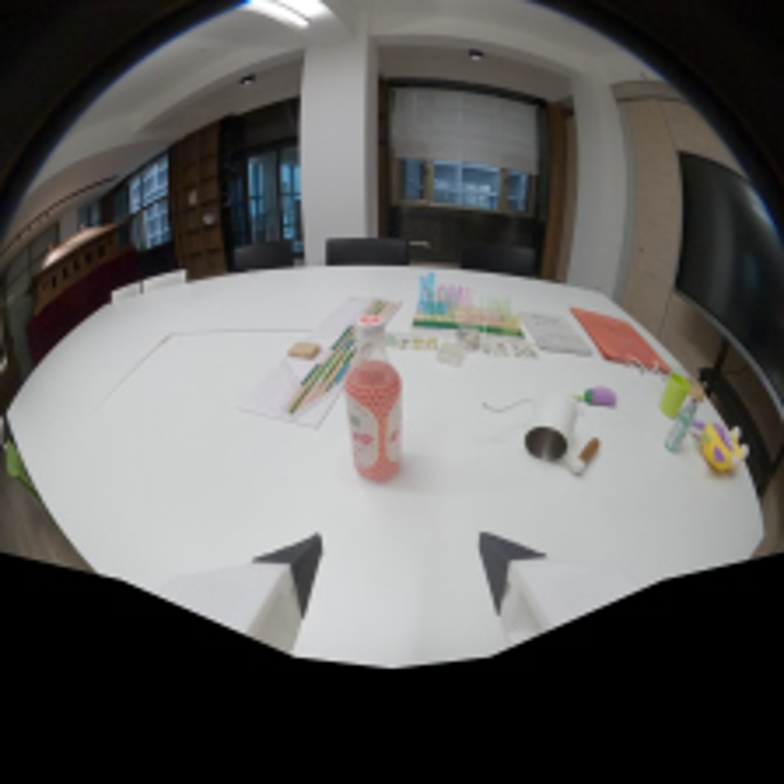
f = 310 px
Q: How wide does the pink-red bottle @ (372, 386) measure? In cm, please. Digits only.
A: 6
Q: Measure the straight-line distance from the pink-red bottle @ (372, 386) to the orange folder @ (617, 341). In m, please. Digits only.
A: 0.88
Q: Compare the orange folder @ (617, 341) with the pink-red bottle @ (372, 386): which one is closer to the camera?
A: pink-red bottle
